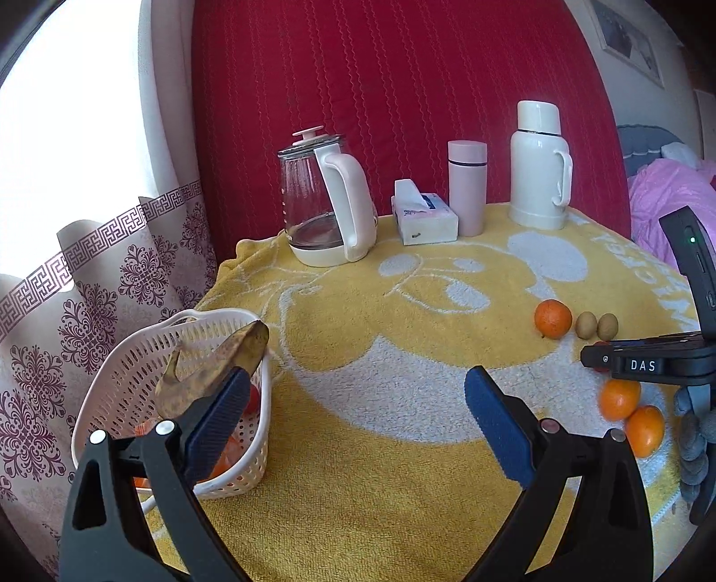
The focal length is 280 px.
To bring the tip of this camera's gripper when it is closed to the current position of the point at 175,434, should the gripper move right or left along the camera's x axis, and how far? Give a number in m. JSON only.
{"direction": "left", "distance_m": 0.053}

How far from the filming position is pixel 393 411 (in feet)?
0.633

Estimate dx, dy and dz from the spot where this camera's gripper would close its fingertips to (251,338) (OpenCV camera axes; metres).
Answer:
(-0.064, -0.007, 0.030)

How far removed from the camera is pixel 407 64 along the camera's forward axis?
2.129 ft

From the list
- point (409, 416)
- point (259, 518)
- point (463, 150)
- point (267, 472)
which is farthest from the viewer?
point (463, 150)

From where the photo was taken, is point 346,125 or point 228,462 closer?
point 228,462

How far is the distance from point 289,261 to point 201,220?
554 mm

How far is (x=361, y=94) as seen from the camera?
0.689 m

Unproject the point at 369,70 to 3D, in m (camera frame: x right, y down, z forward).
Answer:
(0.047, -0.702, 0.660)

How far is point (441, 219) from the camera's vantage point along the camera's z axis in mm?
401

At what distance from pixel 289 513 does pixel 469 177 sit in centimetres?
45.5

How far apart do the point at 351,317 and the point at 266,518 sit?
0.211 metres

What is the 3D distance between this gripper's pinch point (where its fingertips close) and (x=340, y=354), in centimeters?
12.6

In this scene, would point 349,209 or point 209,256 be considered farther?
point 209,256

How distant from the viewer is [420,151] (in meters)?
0.748

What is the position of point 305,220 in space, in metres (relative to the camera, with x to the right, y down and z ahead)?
(-0.073, -0.108, 0.393)

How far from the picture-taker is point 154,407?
0.639 ft

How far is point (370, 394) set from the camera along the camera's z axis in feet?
0.689

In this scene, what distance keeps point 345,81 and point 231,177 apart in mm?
483

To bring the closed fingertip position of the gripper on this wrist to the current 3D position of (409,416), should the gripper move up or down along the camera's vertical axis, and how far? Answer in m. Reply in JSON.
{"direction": "down", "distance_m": 0.056}

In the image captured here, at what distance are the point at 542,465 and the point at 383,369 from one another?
0.185 m

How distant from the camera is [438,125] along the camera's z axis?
2.355 feet

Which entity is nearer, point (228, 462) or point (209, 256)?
point (228, 462)

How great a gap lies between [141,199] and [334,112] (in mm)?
603

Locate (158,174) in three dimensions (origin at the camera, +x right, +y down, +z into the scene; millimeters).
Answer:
(-499, -302, 519)

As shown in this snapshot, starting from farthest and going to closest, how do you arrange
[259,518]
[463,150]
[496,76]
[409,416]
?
[496,76], [463,150], [409,416], [259,518]

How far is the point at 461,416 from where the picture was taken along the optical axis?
0.178 meters
